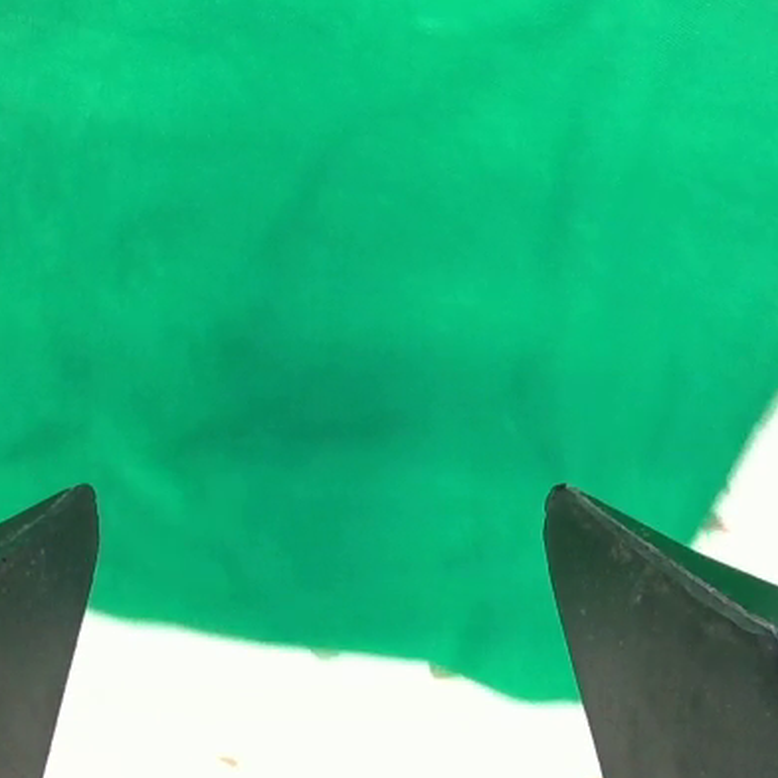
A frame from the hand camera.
How far forward of the tool tip is the green cloth at <321, 244>, along the tool axis? 70 millimetres
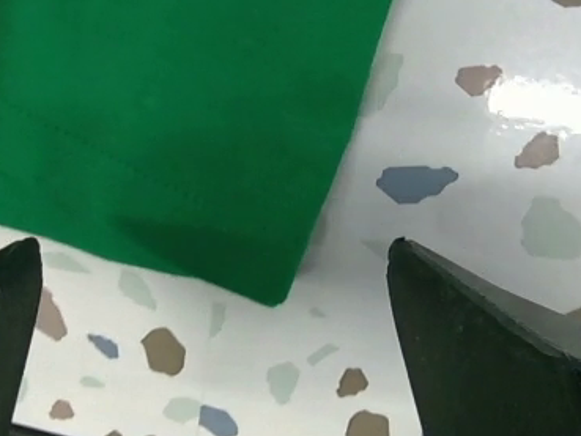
How far forward of the tool tip is the green cloth at <82, 22>, along the tool axis? 52 millimetres
